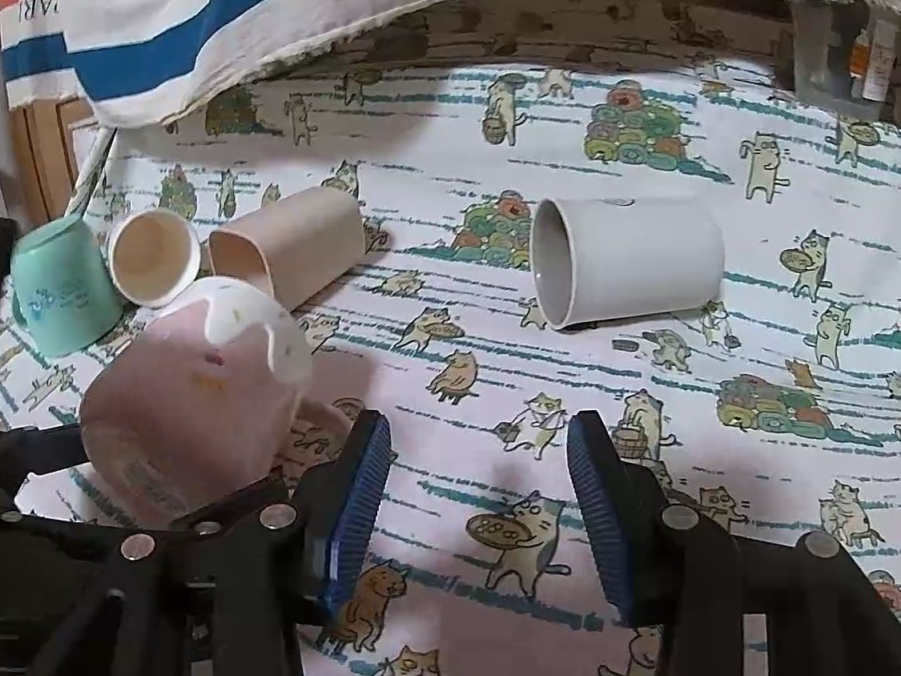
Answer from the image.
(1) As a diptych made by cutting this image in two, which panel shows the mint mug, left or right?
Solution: Left.
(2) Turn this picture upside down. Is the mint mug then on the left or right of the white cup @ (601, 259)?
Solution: Right.
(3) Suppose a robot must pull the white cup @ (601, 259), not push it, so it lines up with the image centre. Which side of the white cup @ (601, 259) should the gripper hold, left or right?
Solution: Left.
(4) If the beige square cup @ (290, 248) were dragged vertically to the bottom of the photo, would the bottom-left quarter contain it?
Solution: Yes.
